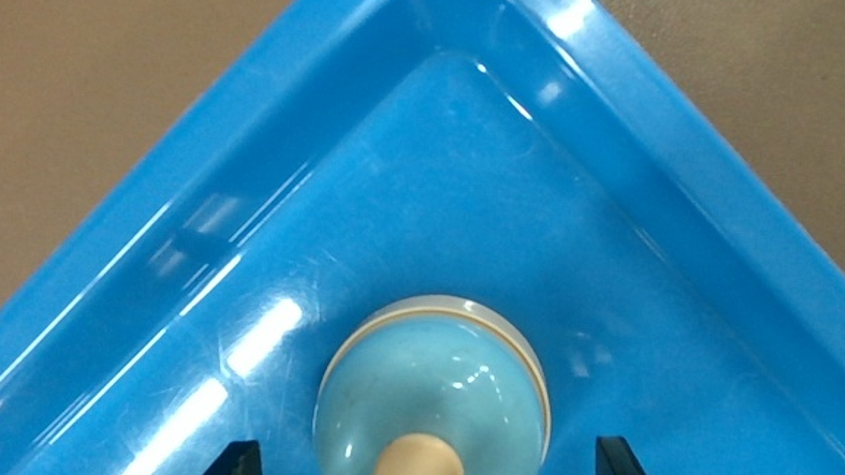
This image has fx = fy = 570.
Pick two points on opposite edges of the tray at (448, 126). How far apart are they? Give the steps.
True size ≈ 17.7 cm
Edges: (56, 252), (822, 252)
Size in the image = 822 − 56 = 766 px
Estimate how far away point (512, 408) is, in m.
0.136
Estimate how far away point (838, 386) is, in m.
0.137
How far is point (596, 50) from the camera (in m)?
0.125
